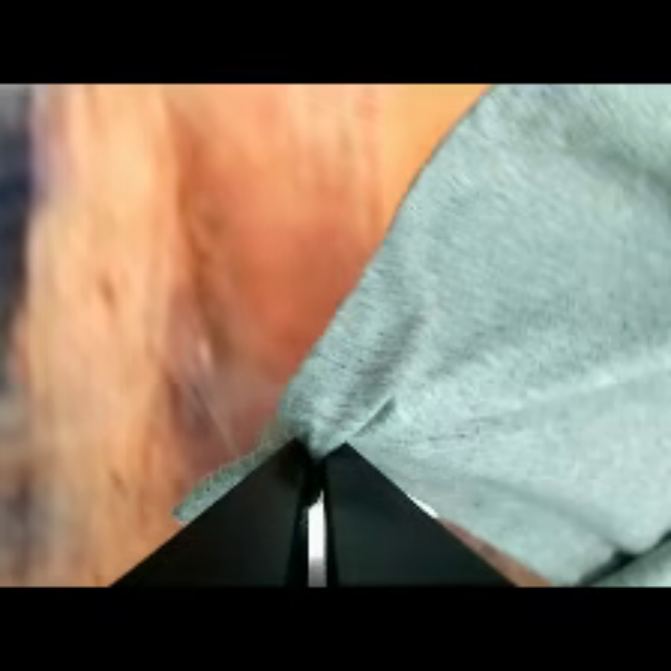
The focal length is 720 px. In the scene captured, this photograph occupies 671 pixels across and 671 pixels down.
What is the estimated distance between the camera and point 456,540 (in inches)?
4.42

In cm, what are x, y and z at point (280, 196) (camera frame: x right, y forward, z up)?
(-1.0, 21.1, 4.4)

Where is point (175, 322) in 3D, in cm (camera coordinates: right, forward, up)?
(-4.2, 22.0, 0.8)

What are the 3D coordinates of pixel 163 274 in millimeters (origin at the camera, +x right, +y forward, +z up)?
(-44, 214, 22)

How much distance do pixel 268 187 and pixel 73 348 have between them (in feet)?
0.250

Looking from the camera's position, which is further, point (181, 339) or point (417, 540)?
point (181, 339)

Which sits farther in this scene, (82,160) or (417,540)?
(82,160)

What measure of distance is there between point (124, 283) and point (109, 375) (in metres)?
0.031

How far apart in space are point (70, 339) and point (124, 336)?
0.052ft

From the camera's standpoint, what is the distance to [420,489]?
201 mm

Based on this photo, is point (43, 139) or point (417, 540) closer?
point (417, 540)

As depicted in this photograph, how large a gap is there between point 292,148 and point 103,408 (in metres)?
0.100

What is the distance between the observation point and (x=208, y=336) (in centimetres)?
22.3

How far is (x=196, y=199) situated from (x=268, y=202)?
0.021m

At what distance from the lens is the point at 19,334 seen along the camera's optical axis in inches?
8.33

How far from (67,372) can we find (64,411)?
1.4cm

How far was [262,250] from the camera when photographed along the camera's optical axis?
21.6 centimetres

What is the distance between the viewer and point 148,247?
0.210 metres

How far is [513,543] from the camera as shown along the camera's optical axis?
8.43 inches

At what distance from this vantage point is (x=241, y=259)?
0.708 ft

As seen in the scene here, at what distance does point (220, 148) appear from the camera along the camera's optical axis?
203mm
